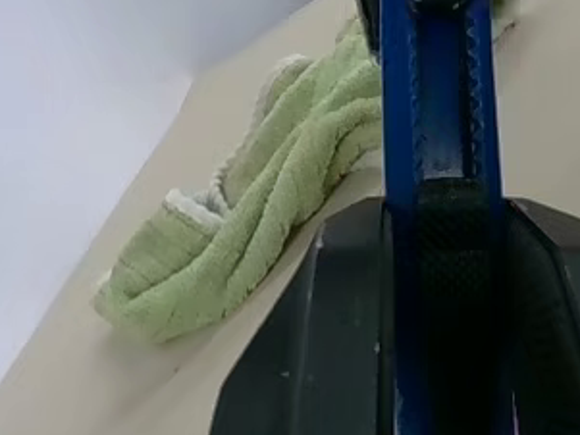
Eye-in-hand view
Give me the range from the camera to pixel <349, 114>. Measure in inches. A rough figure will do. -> About 15 inches
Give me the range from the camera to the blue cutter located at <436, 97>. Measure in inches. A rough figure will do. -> About 4 inches
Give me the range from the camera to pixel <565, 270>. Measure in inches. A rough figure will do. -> About 3 inches
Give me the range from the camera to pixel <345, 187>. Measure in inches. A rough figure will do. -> About 15 inches
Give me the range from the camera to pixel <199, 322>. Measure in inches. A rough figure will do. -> About 16 inches
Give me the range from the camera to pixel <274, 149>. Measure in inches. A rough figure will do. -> About 16 inches
